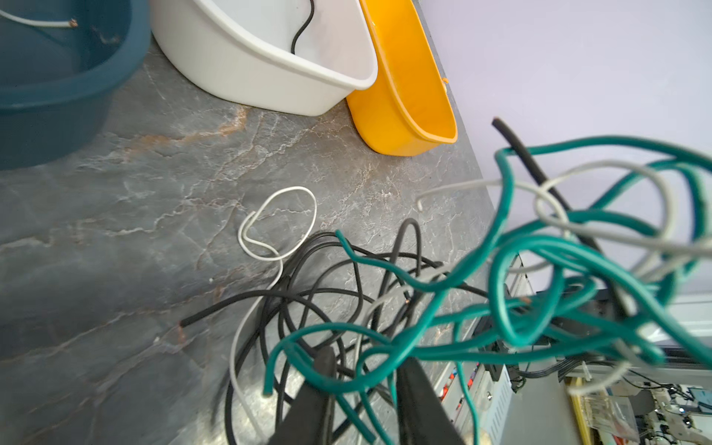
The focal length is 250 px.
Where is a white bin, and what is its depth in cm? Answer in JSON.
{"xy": [226, 40], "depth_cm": 12.9}
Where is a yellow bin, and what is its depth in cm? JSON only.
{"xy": [401, 112], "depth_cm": 23.7}
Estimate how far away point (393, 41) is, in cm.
38.9
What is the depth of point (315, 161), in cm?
22.9
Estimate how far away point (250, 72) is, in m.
0.151
